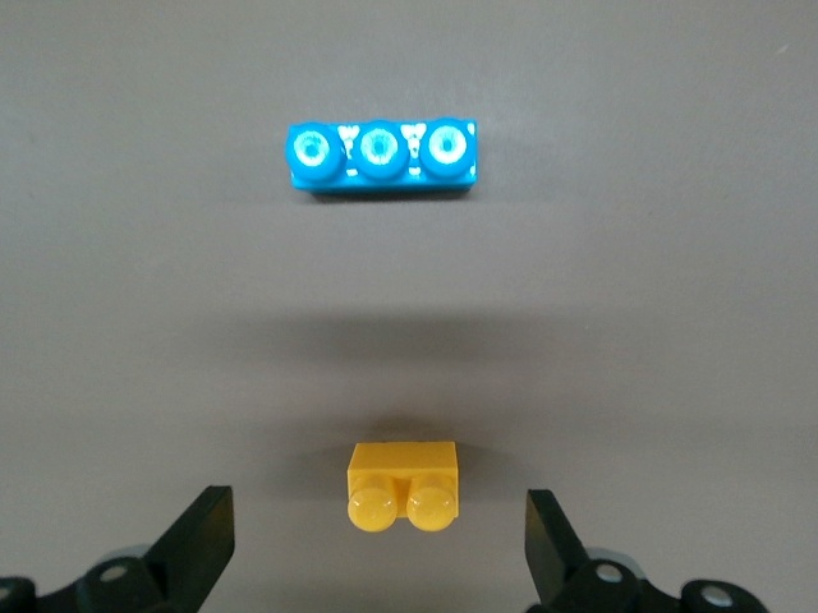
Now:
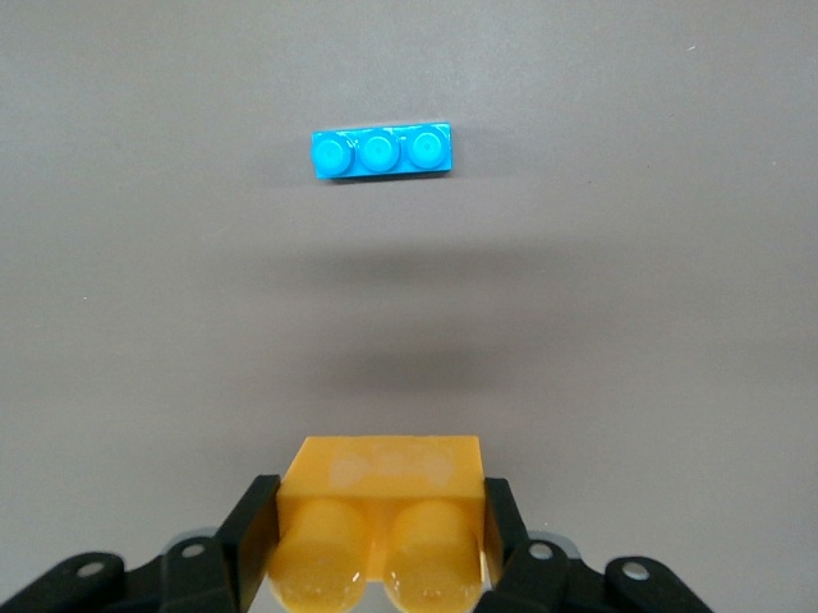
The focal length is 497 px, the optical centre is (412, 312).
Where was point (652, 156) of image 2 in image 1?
[730, 182]
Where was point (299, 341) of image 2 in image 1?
[258, 410]
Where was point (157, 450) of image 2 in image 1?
[50, 556]
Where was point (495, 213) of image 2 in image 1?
[527, 248]
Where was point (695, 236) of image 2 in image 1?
[785, 288]
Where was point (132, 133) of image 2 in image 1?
[53, 123]
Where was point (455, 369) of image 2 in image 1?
[467, 455]
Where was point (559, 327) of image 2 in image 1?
[606, 402]
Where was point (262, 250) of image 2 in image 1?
[216, 285]
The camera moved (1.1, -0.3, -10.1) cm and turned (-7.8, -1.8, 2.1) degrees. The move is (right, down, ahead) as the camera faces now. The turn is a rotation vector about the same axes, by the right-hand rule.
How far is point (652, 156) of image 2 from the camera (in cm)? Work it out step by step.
Match in image 1: (730, 182)
Lens distortion: small
Without the rotation = (730, 182) rotated by (7.8, 1.8, -2.1) degrees = (762, 90)
Shift in x = 762 - 652 = 110 px
Pixels from centre = 762 - 412 = 350 px
Depth = (focal length * move right - pixels from centre * move ahead) / shift = (497 * 1.1 - 350 * (-10.1)) / 110 = (546.7 - (-3535)) / 110 = 4081.7 / 110 = 37.1 cm
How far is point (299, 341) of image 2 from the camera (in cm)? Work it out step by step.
Match in image 1: (258, 410)
Lens distortion: small
Without the rotation = (258, 410) rotated by (7.8, 1.8, -2.1) degrees = (280, 346)
Shift in x = 280 - 299 = -19 px
Pixels from centre = 280 - 412 = -132 px
Depth = (focal length * move right - pixels from centre * move ahead) / shift = (497 * 1.1 - (-132) * (-10.1)) / (-19) = (546.7 - 1333.2) / (-19) = -786.5 / (-19) = 41.4 cm
